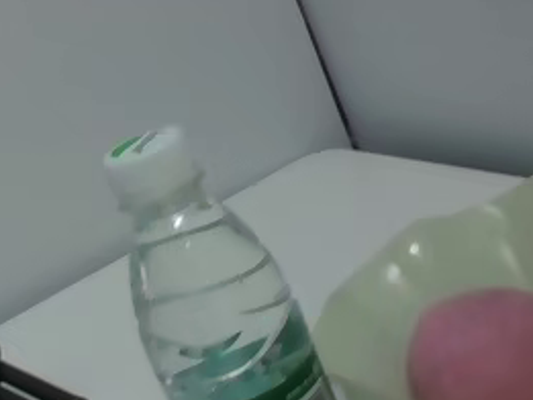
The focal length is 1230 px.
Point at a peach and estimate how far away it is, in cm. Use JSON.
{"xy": [491, 362], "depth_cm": 47.0}
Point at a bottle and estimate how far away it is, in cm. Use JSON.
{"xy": [246, 372], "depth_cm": 44.5}
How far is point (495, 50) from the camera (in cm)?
73.6
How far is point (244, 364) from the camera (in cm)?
44.5
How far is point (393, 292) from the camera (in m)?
0.57
